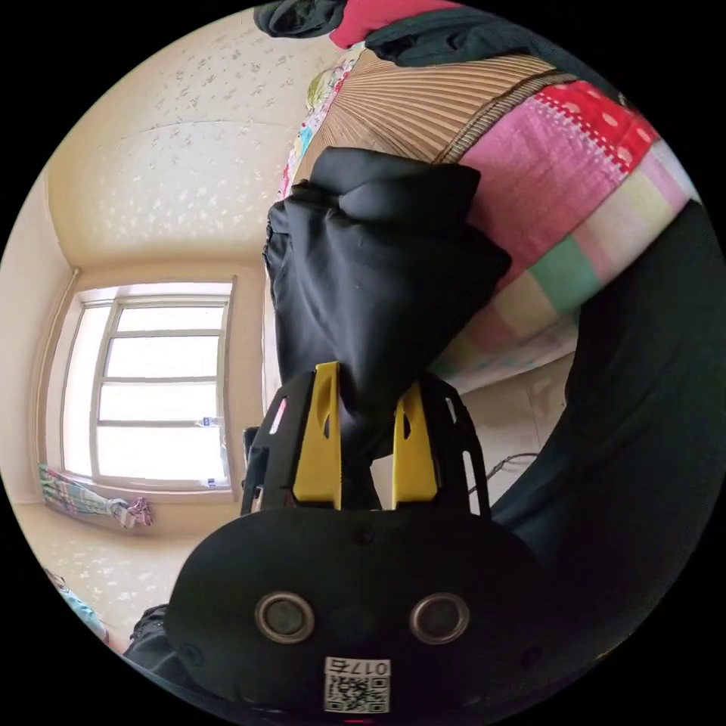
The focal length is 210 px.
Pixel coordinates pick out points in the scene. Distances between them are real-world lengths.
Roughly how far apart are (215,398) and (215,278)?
1092 millimetres

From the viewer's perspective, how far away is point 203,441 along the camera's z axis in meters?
1.300

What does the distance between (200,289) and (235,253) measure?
1.549 ft

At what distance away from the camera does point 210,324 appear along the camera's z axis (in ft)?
5.449

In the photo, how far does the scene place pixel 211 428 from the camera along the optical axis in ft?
4.405

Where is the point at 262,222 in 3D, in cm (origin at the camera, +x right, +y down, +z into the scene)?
(-83.0, -123.7, 141.5)

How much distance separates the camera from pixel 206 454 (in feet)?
4.202

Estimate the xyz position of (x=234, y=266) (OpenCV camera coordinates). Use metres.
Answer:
(-1.207, -0.983, 1.667)

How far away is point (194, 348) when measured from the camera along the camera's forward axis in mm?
1500

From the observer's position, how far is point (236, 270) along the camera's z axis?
1.669 m

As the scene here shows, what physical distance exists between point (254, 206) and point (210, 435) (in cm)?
181.7

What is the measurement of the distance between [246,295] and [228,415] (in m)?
1.043

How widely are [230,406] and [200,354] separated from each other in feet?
1.987

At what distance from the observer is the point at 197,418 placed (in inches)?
52.65

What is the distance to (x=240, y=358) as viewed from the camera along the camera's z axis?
4.923 feet

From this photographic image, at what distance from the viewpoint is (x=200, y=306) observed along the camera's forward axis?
1.639m

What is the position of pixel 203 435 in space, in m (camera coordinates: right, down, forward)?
(-1.206, 0.507, 1.308)

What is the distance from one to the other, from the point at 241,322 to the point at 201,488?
4.438ft
